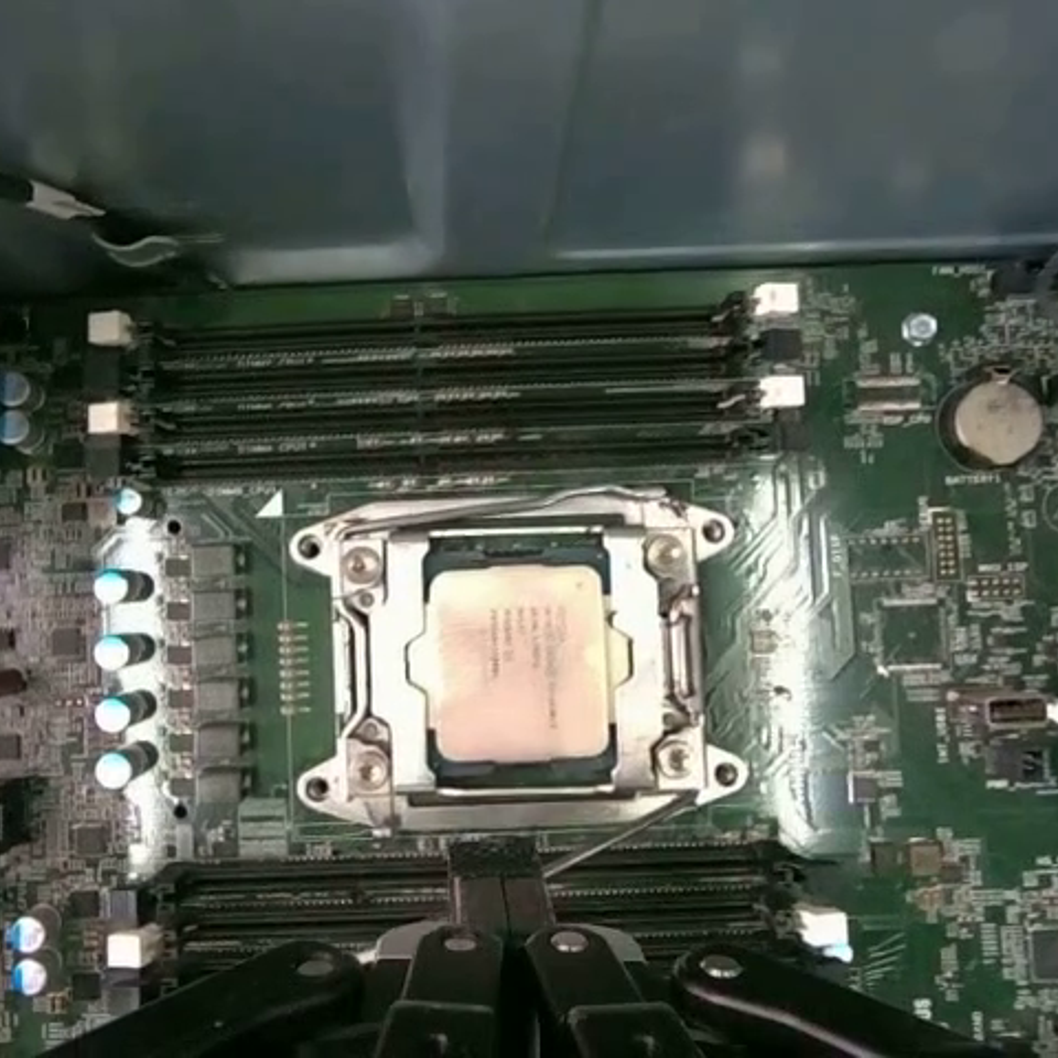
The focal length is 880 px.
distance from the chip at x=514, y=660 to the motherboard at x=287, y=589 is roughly 0.06 m
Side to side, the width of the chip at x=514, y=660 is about 0.04 m.
